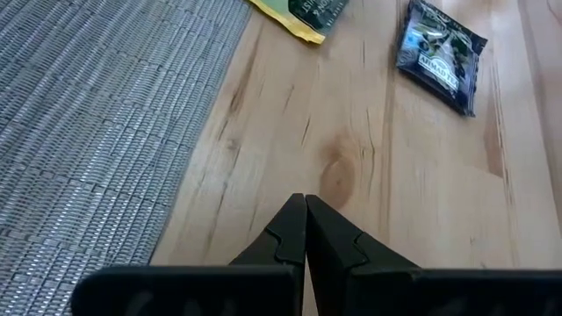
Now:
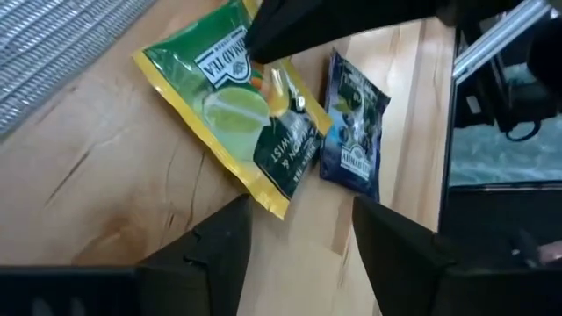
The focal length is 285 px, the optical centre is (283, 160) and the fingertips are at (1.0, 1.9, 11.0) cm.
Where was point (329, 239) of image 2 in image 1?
[483, 163]
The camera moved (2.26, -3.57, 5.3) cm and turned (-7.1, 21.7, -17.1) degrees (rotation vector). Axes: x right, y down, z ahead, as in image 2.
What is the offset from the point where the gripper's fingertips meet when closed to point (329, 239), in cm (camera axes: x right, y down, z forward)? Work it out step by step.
In image 1: (483, 163)
Lens distortion: small
Without the rotation = (483, 163) rotated by (7.1, -21.7, 17.1) degrees = (348, 165)
Disparity in y = 165 − 239 = -74 px
Pixels from centre = 165 − 160 = 5 px
Depth = (focal length × move down − pixels from centre × move ahead) / disparity = (285 × (-3.57) − 5 × 5.3) / (-74) = (-1017.45 − 26.5) / (-74) = -1043.95 / (-74) = 14.1 cm
Right of the camera = (x − centre x) × depth / focal length = (329 − 283) × 14.1 / 285 = 2.3 cm
Down from the camera = (y − centre y) × depth / focal length = (239 − 160) × 14.1 / 285 = 3.9 cm
Offset = (right, down, depth) − fingertips = (2.3, 3.9, 14.1) − (1.0, 1.9, 11.0) = (1.3, 2.0, 3.1) cm
Between the fingers? no
